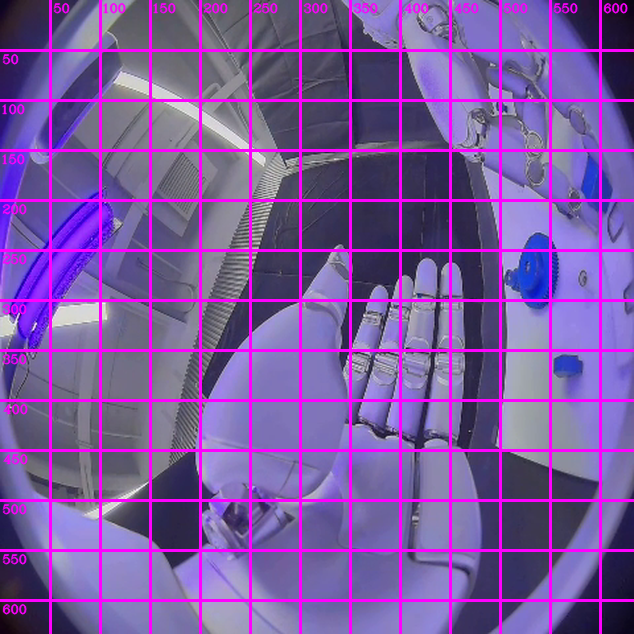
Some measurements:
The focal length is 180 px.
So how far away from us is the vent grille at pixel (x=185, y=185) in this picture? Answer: ~4.5 ft
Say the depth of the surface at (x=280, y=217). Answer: ~3.8 ft
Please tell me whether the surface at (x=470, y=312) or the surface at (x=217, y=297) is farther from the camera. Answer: the surface at (x=217, y=297)
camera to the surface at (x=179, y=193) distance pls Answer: ~4.4 ft
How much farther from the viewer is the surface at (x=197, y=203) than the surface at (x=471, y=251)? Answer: ~3.4 ft
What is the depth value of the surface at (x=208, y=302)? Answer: ~4.2 ft
